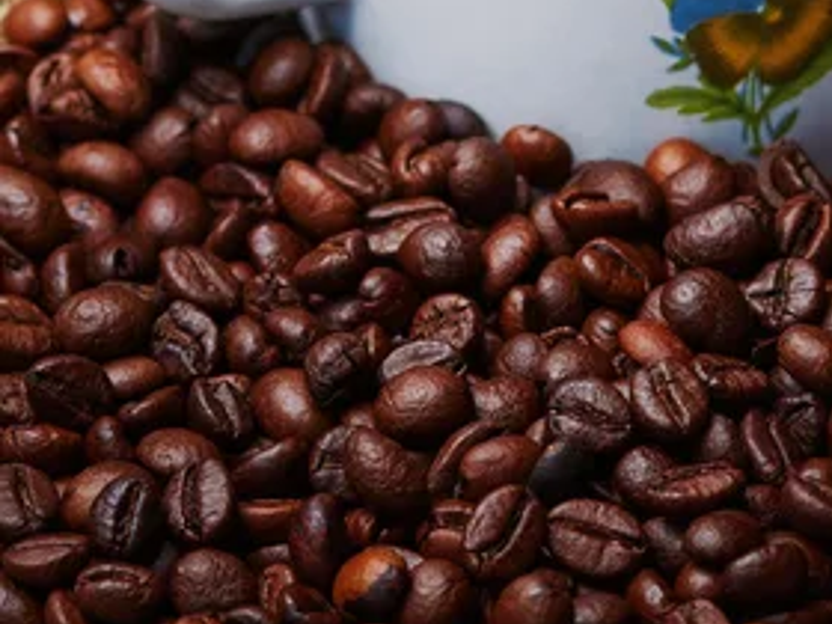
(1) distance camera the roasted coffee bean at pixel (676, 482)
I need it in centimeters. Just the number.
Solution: 38.1
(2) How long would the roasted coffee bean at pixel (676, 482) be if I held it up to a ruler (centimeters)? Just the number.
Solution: 1.1
